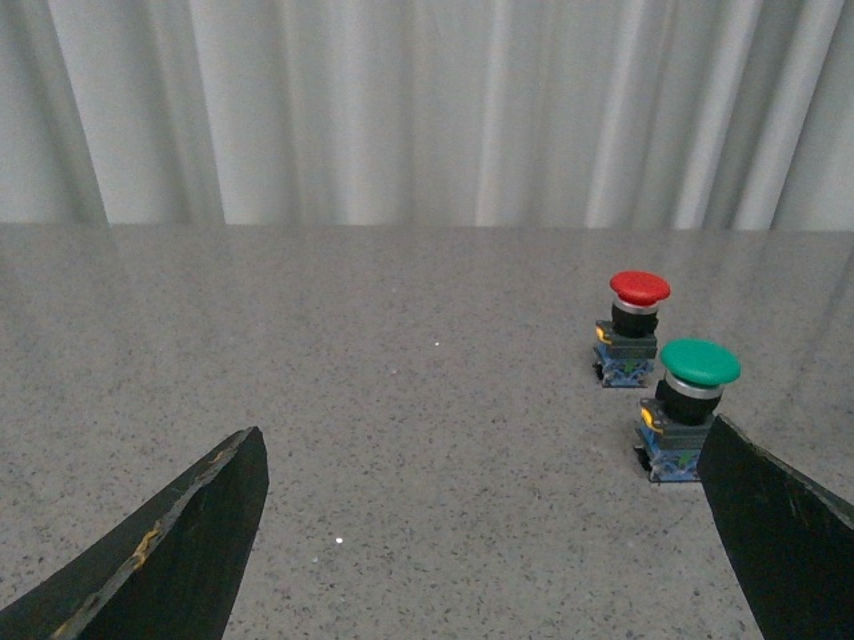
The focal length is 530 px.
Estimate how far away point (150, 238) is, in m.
0.64
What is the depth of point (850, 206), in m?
0.66
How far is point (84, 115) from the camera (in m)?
0.60
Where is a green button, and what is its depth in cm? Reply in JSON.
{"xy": [701, 363], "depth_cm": 26.9}
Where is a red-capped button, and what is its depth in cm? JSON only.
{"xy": [638, 287], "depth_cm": 34.4}
